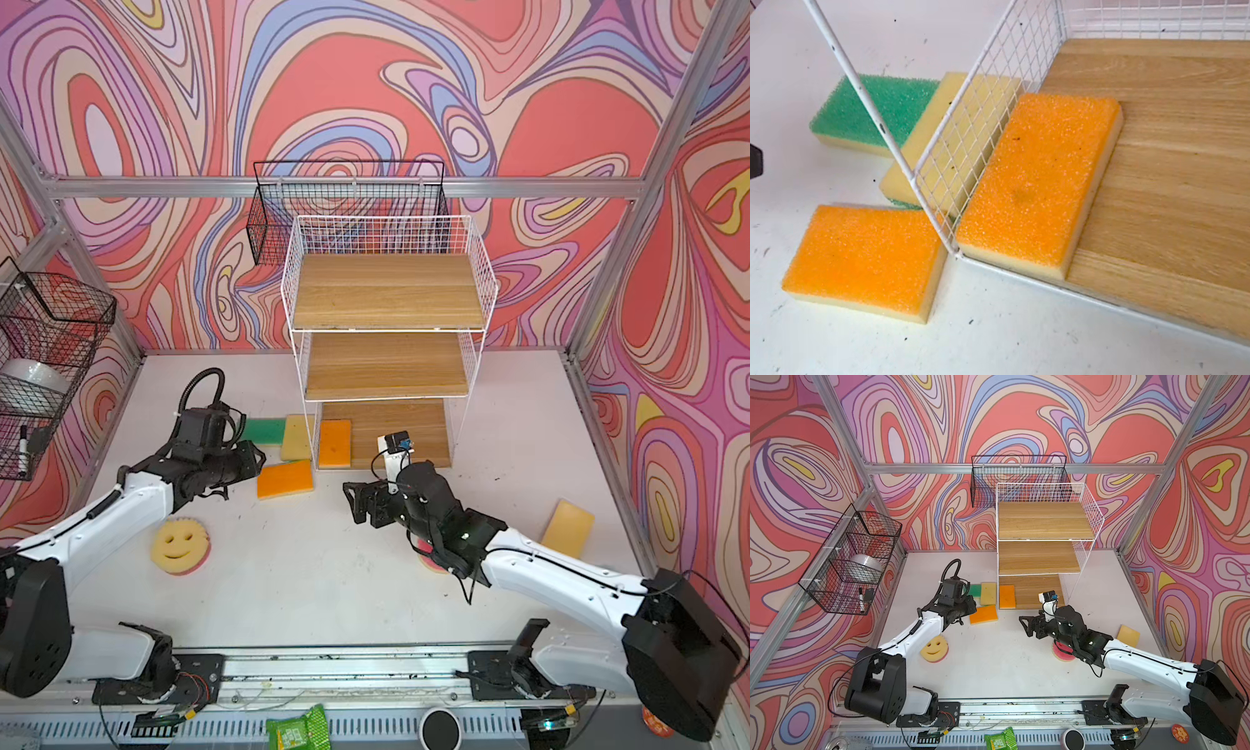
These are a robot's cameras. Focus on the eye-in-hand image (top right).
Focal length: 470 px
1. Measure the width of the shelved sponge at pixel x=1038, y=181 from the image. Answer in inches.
2.8
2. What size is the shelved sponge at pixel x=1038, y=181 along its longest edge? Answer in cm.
11.8
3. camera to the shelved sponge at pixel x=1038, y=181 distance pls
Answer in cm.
28.6
